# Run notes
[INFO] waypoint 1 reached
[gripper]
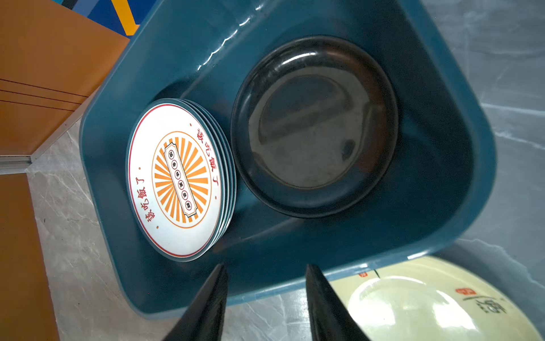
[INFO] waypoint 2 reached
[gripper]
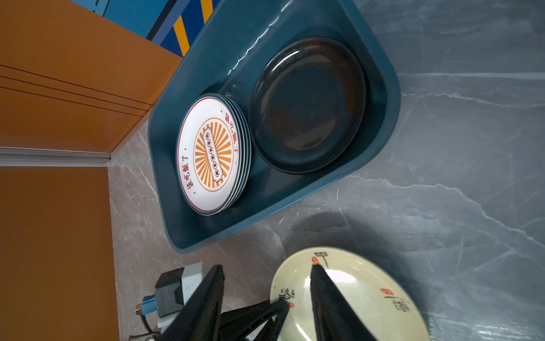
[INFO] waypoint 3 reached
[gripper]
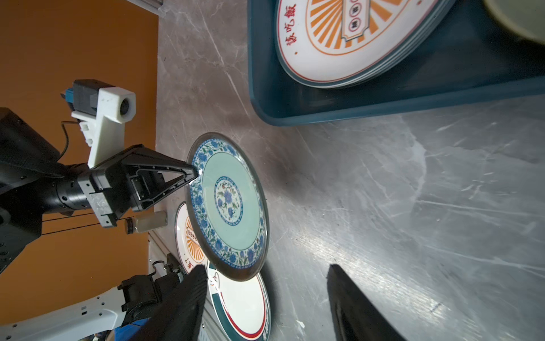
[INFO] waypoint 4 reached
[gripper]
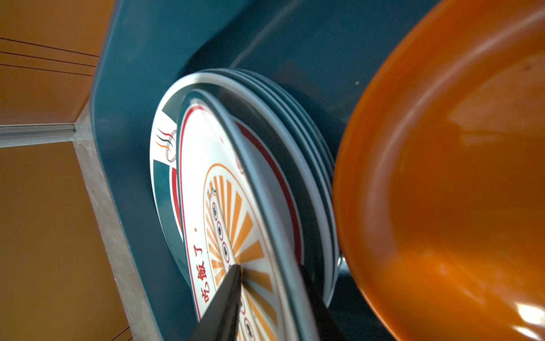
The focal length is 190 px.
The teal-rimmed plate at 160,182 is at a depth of 18 cm.
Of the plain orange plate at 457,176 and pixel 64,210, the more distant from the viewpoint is pixel 64,210.
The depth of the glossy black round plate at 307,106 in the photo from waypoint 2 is 23 cm.
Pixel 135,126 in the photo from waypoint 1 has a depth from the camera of 25 cm.
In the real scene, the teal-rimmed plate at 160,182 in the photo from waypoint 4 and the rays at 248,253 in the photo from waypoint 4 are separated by 14 cm, point to point.
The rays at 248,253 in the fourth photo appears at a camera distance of 8 cm.
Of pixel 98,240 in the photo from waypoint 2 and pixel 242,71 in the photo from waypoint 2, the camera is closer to pixel 242,71 in the photo from waypoint 2.
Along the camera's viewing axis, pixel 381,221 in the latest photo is 9 cm out.
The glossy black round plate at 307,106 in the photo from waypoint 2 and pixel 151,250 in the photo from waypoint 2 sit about 52 cm from each other.
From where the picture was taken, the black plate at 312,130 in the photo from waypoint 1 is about 17 cm away.
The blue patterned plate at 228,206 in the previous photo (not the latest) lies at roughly 22 cm from the camera.
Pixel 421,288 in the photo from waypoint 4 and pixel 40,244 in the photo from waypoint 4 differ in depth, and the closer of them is pixel 421,288 in the photo from waypoint 4.
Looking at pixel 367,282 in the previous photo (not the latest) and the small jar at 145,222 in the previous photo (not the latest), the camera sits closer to pixel 367,282 in the previous photo (not the latest).
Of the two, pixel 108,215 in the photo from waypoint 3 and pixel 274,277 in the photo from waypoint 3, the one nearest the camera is pixel 108,215 in the photo from waypoint 3.
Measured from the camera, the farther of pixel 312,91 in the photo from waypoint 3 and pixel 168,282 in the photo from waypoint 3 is pixel 168,282 in the photo from waypoint 3.
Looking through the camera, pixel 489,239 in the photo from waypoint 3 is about 15 cm away.
